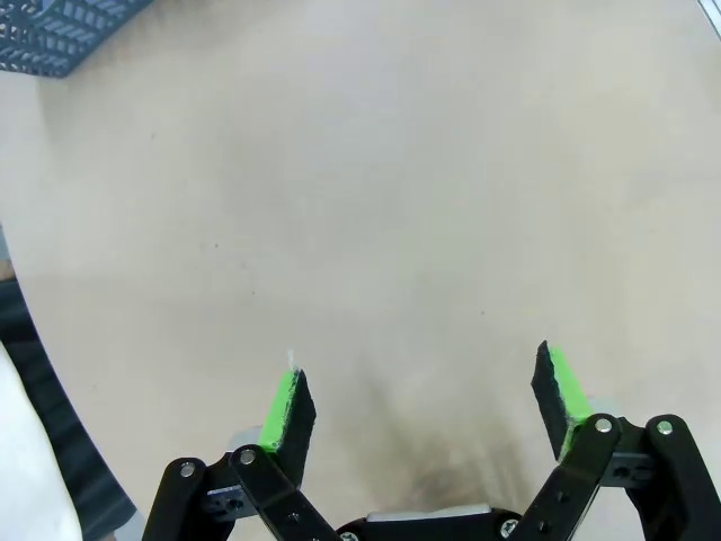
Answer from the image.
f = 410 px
Report the depth difference of the spot at pixel [270, 85] with respect to the spot at pixel [172, 521]. Report lengths in cm. Return JSON.
=> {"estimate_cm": 15}
Of the two, the spot at pixel [35, 330] and the spot at pixel [457, 121], which one is farther back? Return JSON.
=> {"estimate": "spot at pixel [35, 330]"}
What depth would a depth sensor at the camera report for the spot at pixel [69, 184] (cm)? Return JSON.
=> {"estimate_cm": 26}
the depth at the spot at pixel [536, 224] (cm)? Return JSON.
=> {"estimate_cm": 22}
Report the depth value at the spot at pixel [504, 461]. Report lengths in cm. Return JSON.
=> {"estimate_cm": 24}
Distance of the spot at pixel [35, 330] relative to the spot at pixel [172, 521] (cm)? Return JSON.
=> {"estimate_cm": 37}
